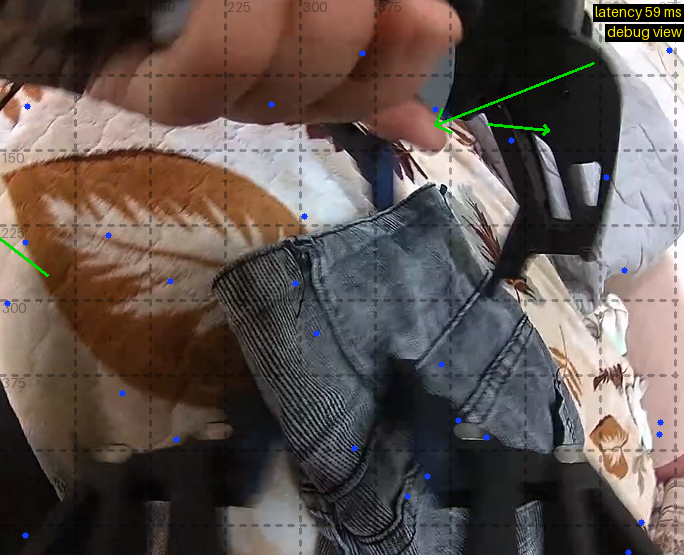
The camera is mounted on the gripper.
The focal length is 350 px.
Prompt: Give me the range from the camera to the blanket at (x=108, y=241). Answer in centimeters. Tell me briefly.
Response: Estimated at 11.5 cm.

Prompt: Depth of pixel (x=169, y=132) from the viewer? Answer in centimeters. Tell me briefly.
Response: About 15.0 cm from the camera.

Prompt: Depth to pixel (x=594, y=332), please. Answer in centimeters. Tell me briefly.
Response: Looks like 40.8 cm.

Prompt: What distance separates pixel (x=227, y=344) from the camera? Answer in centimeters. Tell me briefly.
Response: 12.3 cm or so.

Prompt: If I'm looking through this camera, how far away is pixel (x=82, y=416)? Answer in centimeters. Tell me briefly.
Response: Roughly 8.7 cm.

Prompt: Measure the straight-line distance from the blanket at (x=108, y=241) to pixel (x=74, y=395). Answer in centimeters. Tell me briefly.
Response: Around 6.2 cm.

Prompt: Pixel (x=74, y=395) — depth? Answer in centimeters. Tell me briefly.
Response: Close to 8.8 cm.

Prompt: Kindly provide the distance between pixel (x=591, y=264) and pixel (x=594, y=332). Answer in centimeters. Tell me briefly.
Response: roughly 12.2 cm

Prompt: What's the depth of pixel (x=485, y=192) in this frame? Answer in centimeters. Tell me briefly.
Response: Roughly 36.6 cm from the viewpoint.

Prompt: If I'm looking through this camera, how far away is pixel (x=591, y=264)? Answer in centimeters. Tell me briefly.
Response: About 36.0 cm from the camera.

